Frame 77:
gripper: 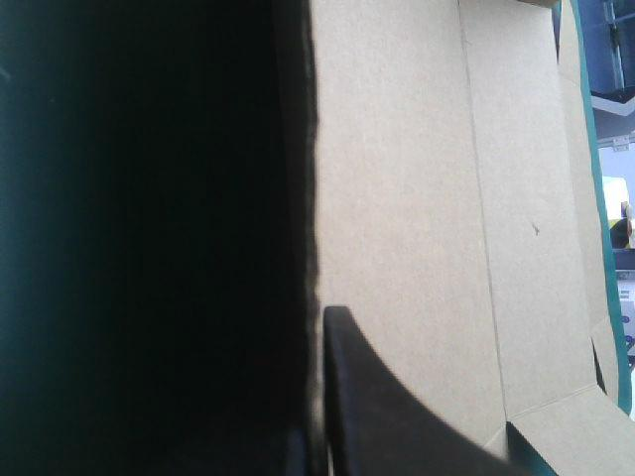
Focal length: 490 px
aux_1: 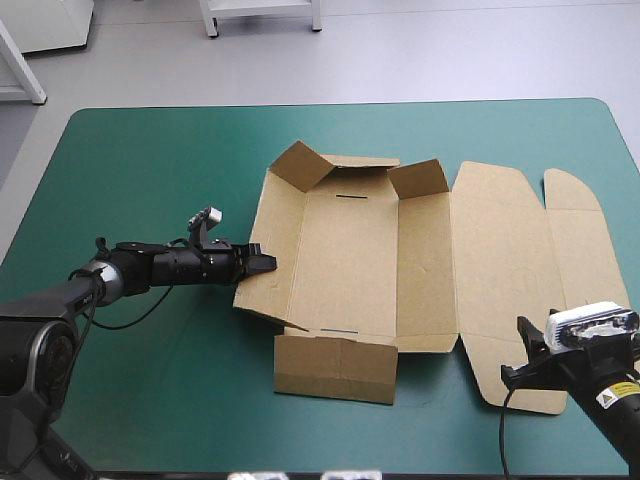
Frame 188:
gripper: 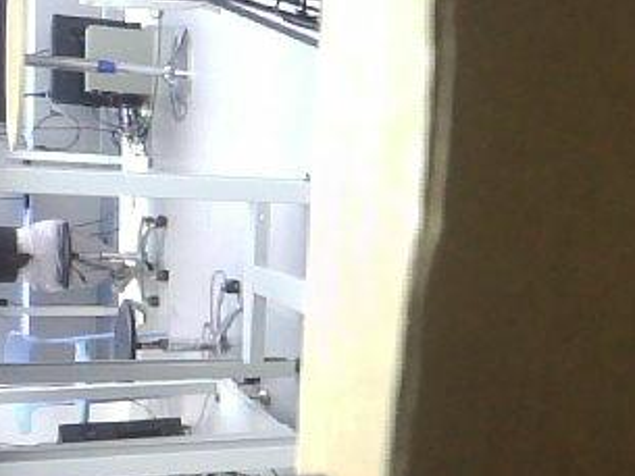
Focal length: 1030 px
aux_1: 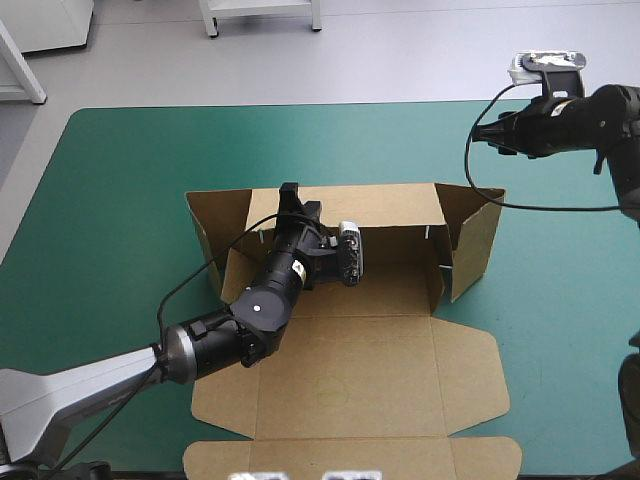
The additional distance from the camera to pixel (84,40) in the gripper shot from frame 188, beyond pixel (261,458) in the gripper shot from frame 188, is 2.676 m.
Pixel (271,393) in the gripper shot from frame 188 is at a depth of 3.308 m.
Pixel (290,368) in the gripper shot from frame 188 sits 3.165 m from the camera.
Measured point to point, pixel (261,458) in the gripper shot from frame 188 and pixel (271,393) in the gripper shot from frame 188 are 1.090 m apart.
